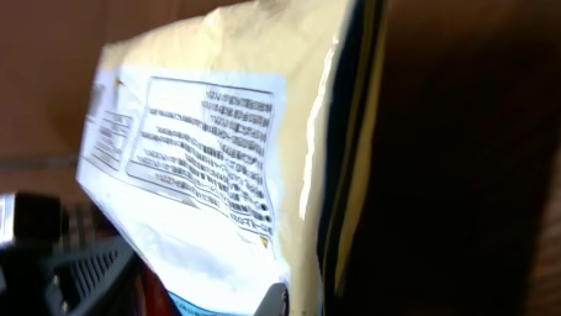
direct distance the spot at pixel (290, 174)–the printed label located at (208, 126) (inches): 1.6
depth at the printed label located at (208, 126) (inches): 4.7
the spot at pixel (290, 174) depth (from camera) (inches): 3.5
true distance the spot at pixel (390, 84) to the spot at pixel (471, 105) (inches): 1.0
Distance (the spot at pixel (374, 201), the spot at pixel (128, 24)) (inches): 16.4
point-to-point distance the spot at pixel (83, 253)–the spot at pixel (117, 300) (inches): 1.6
closer: the spot at pixel (83, 253) or the spot at pixel (390, 84): spot at pixel (390, 84)
